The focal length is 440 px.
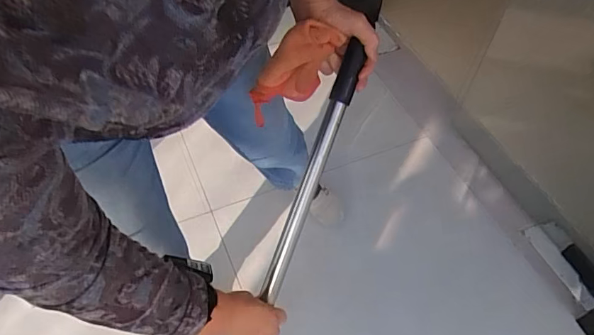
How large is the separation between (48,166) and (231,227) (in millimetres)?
1134

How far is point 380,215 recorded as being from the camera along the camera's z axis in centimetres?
140.2

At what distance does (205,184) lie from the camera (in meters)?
1.47

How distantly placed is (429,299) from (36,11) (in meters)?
1.27

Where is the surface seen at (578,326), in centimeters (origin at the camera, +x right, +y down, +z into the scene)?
(76.9, 43.3, 121.3)

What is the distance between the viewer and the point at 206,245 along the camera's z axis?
1.33 meters

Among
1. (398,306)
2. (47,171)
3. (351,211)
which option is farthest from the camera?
(351,211)

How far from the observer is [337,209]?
136.5 centimetres

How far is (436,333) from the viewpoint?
1220 millimetres

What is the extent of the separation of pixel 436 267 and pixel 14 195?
1.26 m

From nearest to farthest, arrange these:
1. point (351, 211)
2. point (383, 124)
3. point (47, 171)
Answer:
1. point (47, 171)
2. point (351, 211)
3. point (383, 124)

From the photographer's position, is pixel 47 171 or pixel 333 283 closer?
pixel 47 171

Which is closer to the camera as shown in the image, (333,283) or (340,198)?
(333,283)

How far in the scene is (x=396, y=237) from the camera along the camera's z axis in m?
1.38

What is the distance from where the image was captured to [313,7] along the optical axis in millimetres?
572

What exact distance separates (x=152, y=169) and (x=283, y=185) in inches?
20.70

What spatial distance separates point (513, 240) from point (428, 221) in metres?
0.27

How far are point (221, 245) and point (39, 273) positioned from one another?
1022 millimetres

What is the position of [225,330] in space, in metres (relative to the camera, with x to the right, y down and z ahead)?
(-0.093, 0.210, 0.572)

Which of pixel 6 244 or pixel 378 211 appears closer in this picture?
pixel 6 244

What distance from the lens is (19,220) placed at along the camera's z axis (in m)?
0.27

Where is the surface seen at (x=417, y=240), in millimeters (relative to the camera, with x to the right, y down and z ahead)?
(376, 227, 1388)

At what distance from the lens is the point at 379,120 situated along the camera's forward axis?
161.4 centimetres
